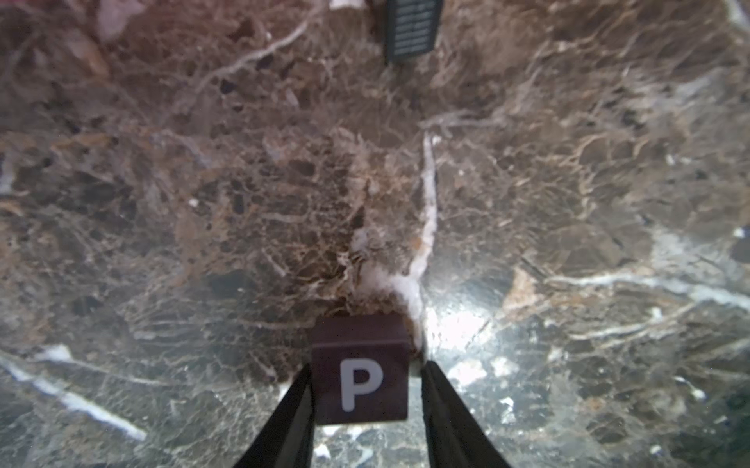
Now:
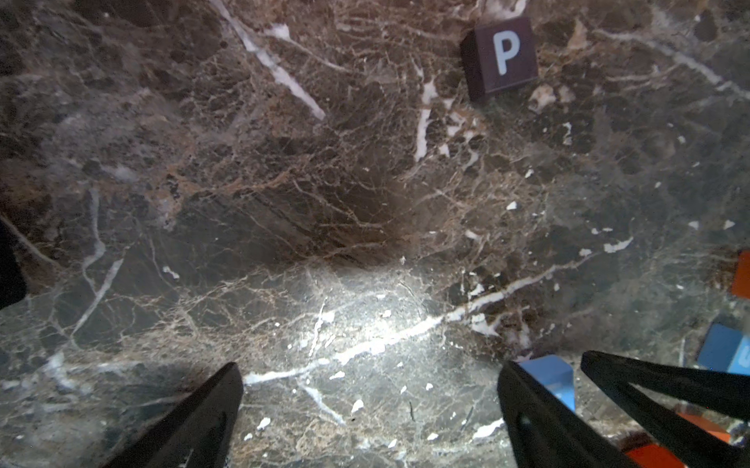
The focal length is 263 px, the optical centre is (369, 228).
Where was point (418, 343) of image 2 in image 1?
out of view
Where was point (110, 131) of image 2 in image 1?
out of view
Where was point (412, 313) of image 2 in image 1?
out of view
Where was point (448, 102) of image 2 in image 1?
hidden
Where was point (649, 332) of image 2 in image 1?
out of view
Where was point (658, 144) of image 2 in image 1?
[659, 404]
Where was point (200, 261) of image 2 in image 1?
out of view
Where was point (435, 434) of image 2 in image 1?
out of view
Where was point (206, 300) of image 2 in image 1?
out of view
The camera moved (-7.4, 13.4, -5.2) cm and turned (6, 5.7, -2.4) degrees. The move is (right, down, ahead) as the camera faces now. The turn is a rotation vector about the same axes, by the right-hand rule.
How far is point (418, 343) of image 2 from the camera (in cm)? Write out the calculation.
Same point in image 1: out of view, so can't triangulate
Estimated depth ≈ 15.8 cm
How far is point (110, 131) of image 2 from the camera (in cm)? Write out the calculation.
Same point in image 1: out of view, so can't triangulate
Estimated depth ≈ 12.2 cm
